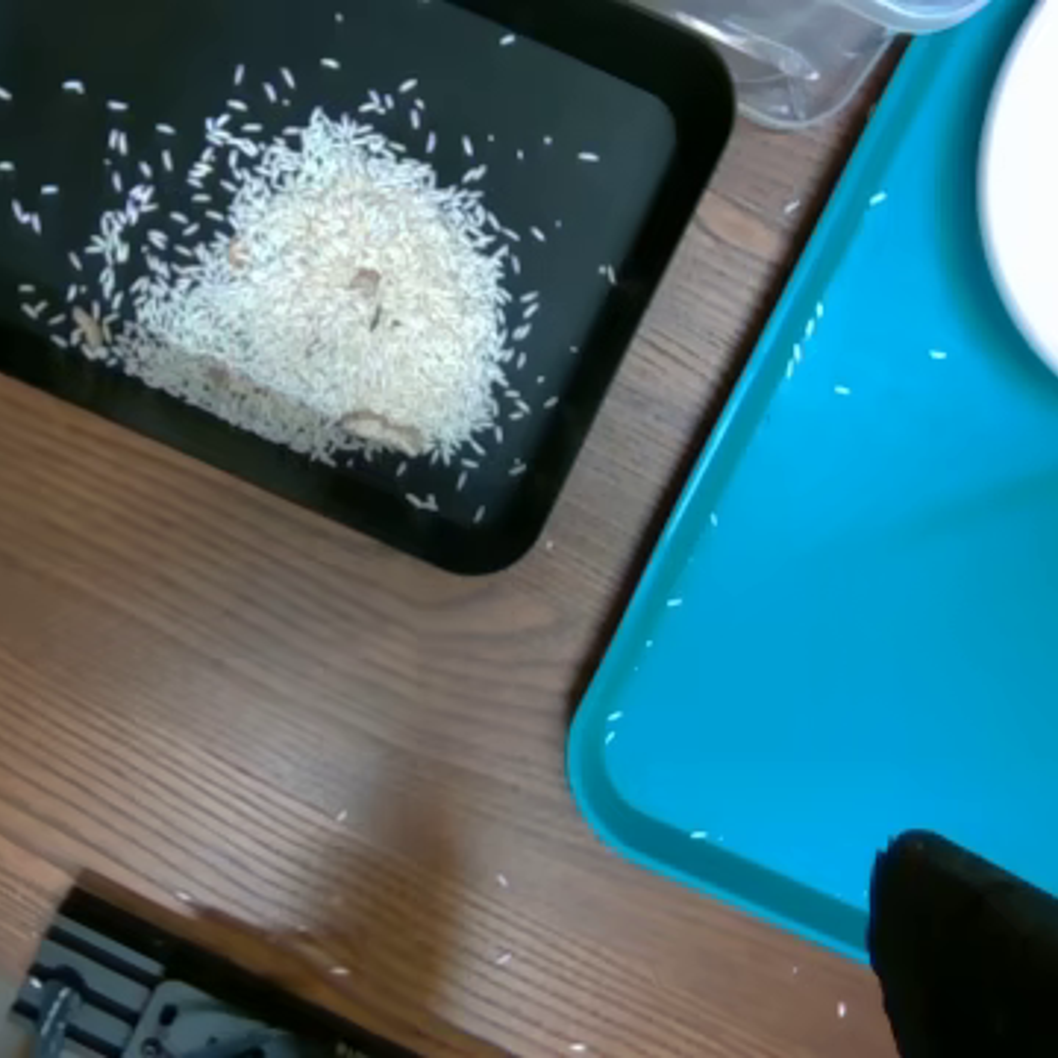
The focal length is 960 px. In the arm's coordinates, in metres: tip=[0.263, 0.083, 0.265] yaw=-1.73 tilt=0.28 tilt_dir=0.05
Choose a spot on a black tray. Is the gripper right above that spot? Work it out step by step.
Black tray: at (609, 83)
Where the gripper would land: (463, 497)
Gap right in the picture: about 0.048 m
Gap up in the picture: about 0.144 m
Picture right, in the arm's axes = (cos(yaw), sin(yaw)) = (cos(-1.73), sin(-1.73)) = (-0.159, -0.987)
Picture up, in the arm's axes = (-sin(yaw), cos(yaw)) = (0.987, -0.159)
Move = gap right * picture right + gap up * picture up = 0.048 * (-0.159, -0.987) + 0.144 * (0.987, -0.159) = (0.134, -0.070) m
Target = tip + move = (0.263, 0.083) + (0.134, -0.070) = (0.397, 0.013) m
Distance to move = sqrt(0.134^2 + (-0.070)^2) = 0.151 m
Lined up (within 0.02 m)? 0.151 >= 0.02, so no
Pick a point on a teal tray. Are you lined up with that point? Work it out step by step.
Teal tray: at (950, 553)
Where the gripper would land: (463, 497)
Gap right in the picture: about 0.180 m
Gap up in the picture: about -0.017 m
Picture right, in the arm's axes = (cos(yaw), sin(yaw)) = (cos(-1.73), sin(-1.73)) = (-0.159, -0.987)
Picture up, in the arm's axes = (-sin(yaw), cos(yaw)) = (0.987, -0.159)
Move = gap right * picture right + gap up * picture up = 0.180 * (-0.159, -0.987) + (-0.017) * (0.987, -0.159) = (-0.045, -0.175) m
Target = tip + move = (0.263, 0.083) + (-0.045, -0.175) = (0.218, -0.092) m
Distance to move = sqrt((-0.045)^2 + (-0.175)^2) = 0.181 m
Lined up (within 0.02 m)? 0.181 >= 0.02, so no
